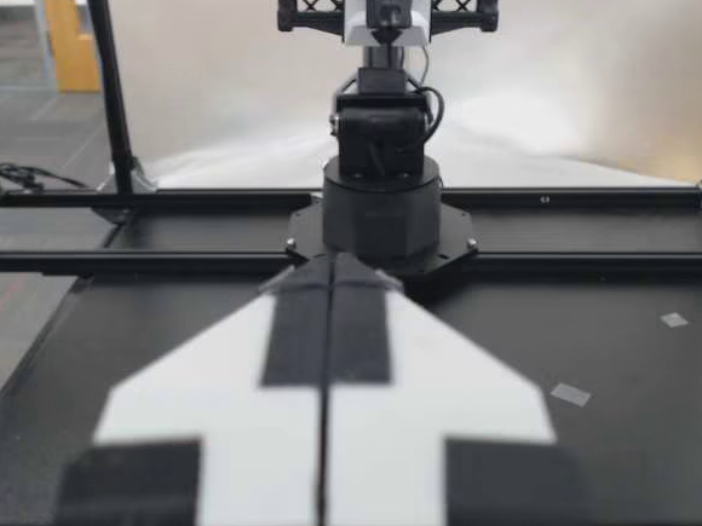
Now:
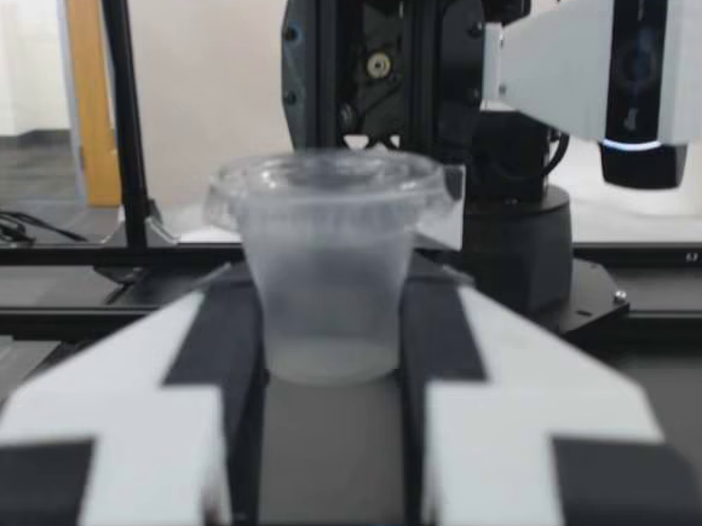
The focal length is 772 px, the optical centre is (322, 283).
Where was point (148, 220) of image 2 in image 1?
[133, 173]
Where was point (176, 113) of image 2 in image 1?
[150, 83]
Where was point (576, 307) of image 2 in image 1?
[439, 252]
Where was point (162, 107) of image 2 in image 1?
[139, 79]
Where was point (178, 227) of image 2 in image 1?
[156, 173]
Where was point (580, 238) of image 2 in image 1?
[472, 180]
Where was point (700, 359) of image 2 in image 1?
[522, 287]
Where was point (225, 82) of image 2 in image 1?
[189, 58]
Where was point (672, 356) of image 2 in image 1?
[504, 284]
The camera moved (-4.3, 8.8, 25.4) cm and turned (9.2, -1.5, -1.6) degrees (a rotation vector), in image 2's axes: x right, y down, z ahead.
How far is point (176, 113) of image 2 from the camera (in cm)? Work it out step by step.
Match in image 1: (150, 83)
Lens distortion: small
With the camera's turn undone = (150, 83) rotated by (-9.2, 1.5, 1.6) degrees = (179, 208)
Parallax in y = 208 − 113 = 95 px
Pixels from centre = 208 − 283 = -75 px
Depth = (focal length × move down − pixels from centre × move ahead) ÷ parallax = (772 × 8.8 − (-75) × 25.4) ÷ 95 = (6793.6 − (-1905)) ÷ 95 = 8698.6 ÷ 95 = 91.6 cm
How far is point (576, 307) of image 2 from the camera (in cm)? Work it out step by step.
Match in image 1: (439, 252)
Lens distortion: small
With the camera's turn undone = (439, 252) rotated by (-9.2, 1.5, 1.6) degrees = (460, 380)
Parallax in x = 460 − 576 = -116 px
Pixels from centre = 460 − 322 = 138 px
Depth = (focal length × move right − pixels from centre × move ahead) ÷ parallax = (772 × (-4.3) − 138 × 25.4) ÷ (-116) = (-3319.6 − 3505.2) ÷ (-116) = -6824.8 ÷ (-116) = 58.8 cm
